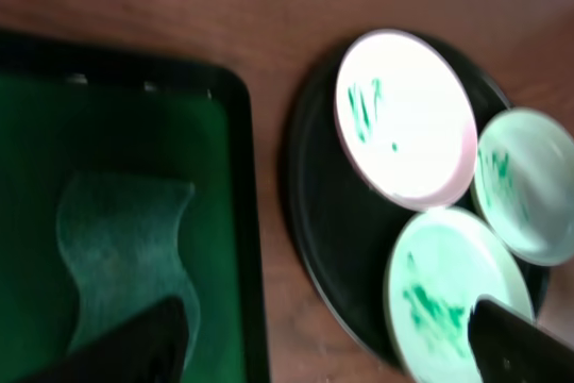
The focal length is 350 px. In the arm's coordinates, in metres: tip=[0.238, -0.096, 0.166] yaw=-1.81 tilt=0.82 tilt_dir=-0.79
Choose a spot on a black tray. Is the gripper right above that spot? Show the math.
Black tray: pixel (310, 214)
Spot straight below the gripper: (204, 285)
Gap right in the image ≈ 0.083 m
Gap up in the image ≈ 0.057 m
Image right, in the arm's axes = (cos(yaw), sin(yaw)) = (cos(-1.81), sin(-1.81)) = (-0.237, -0.972)
Image up, in the arm's axes = (-sin(yaw), cos(yaw)) = (0.972, -0.237)
Move = gap right * image right + gap up * image up = 0.083 * (-0.237, -0.972) + 0.057 * (0.972, -0.237) = (0.036, -0.094) m
Target = tip + move = (0.238, -0.096) + (0.036, -0.094) = (0.274, -0.190) m
Distance to move = sqrt(0.036^2 + (-0.094)^2) = 0.101 m
Lined up (within 0.02 m)? 0.101 >= 0.02, so no
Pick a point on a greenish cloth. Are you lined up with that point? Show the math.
Greenish cloth: pixel (125, 245)
Spot straight below the gripper: (204, 285)
Gap right in the image ≈ -0.051 m
Gap up in the image ≈ 0.025 m
Image right, in the arm's axes = (cos(yaw), sin(yaw)) = (cos(-1.81), sin(-1.81)) = (-0.237, -0.972)
Image up, in the arm's axes = (-sin(yaw), cos(yaw)) = (0.972, -0.237)
Move = gap right * image right + gap up * image up = -0.051 * (-0.237, -0.972) + 0.025 * (0.972, -0.237) = (0.036, 0.044) m
Target = tip + move = (0.238, -0.096) + (0.036, 0.044) = (0.274, -0.052) m
Distance to move = sqrt(0.036^2 + 0.044^2) = 0.057 m
Lined up (within 0.02 m)? 0.057 >= 0.02, so no
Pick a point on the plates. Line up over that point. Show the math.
Plates: pixel (406, 111)
Spot straight below the gripper: (204, 285)
Gap right in the image ≈ 0.193 m
Gap up in the image ≈ 0.178 m
Image right, in the arm's axes = (cos(yaw), sin(yaw)) = (cos(-1.81), sin(-1.81)) = (-0.237, -0.972)
Image up, in the arm's axes = (-sin(yaw), cos(yaw)) = (0.972, -0.237)
Move = gap right * image right + gap up * image up = 0.193 * (-0.237, -0.972) + 0.178 * (0.972, -0.237) = (0.127, -0.230) m
Target = tip + move = (0.238, -0.096) + (0.127, -0.230) = (0.365, -0.326) m
Distance to move = sqrt(0.127^2 + (-0.230)^2) = 0.263 m
Lined up to begin with (within 0.02 m)? 0.263 >= 0.02, so no
